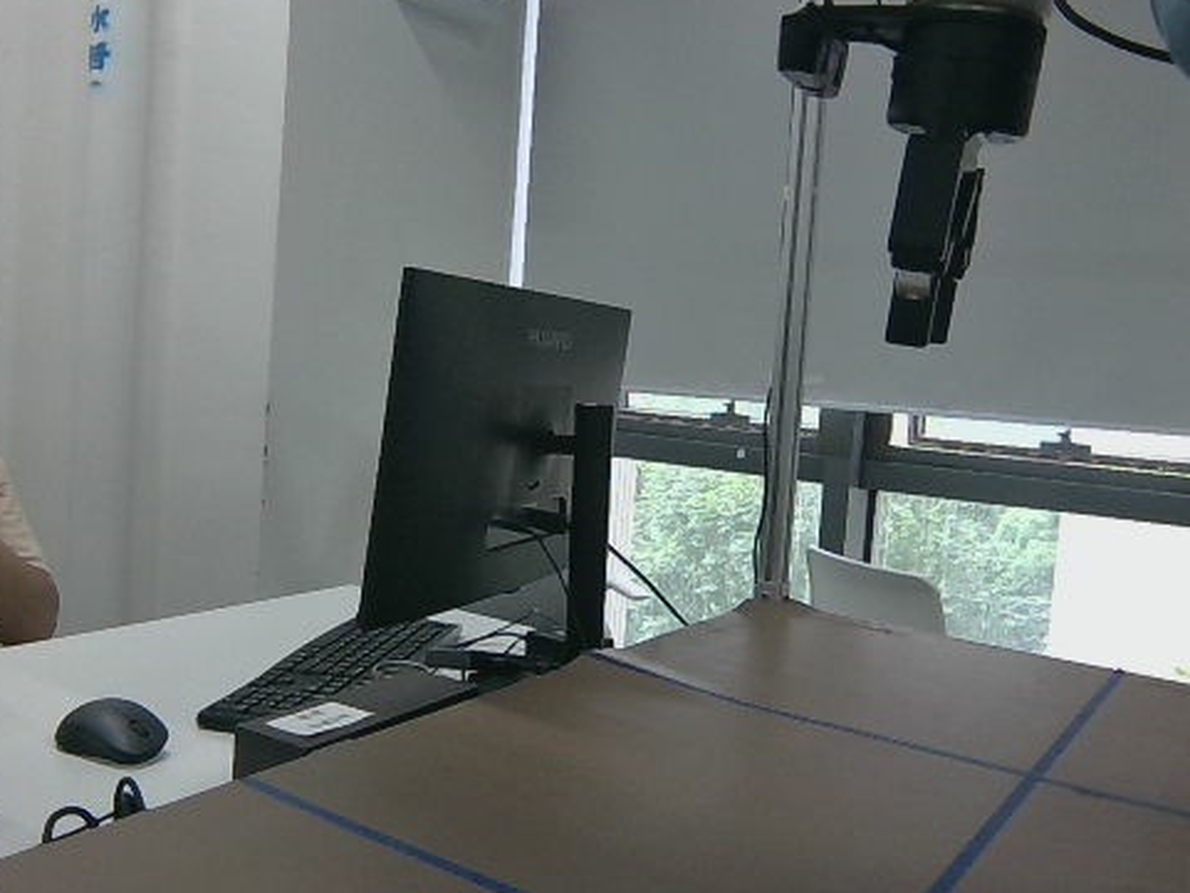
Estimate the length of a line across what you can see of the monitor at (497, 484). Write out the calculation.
True size ~ 31.4 cm
Opposite edges: (482, 600), (523, 291)
Size in the image = sqrt((523 - 482)**2 + (600 - 291)**2) = 312 px
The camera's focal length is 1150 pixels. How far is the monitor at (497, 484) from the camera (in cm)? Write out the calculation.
Distance from the camera = focal length * true size / size in the image = 1150 * 31.4 / 312 = 115.7 cm
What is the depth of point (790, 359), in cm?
133.8
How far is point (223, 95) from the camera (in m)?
2.36
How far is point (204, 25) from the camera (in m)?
2.38
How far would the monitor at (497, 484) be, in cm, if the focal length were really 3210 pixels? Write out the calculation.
Distance from the camera = focal length * true size / size in the image = 3210 * 31.4 / 312 = 323.1 cm
